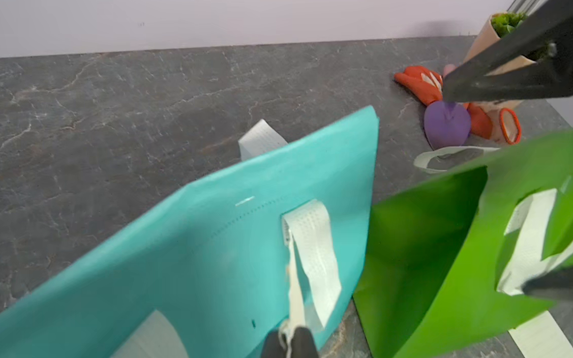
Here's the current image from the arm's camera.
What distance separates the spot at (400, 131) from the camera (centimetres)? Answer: ~54.8 centimetres.
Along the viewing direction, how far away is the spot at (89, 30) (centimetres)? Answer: ~46.5 centimetres.
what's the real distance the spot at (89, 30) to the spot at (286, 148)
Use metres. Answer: ~0.442 metres.
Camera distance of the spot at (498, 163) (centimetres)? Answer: ~22.8 centimetres.
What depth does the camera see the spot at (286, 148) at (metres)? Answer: ~0.174 metres.
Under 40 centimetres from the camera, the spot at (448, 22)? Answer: Nope.
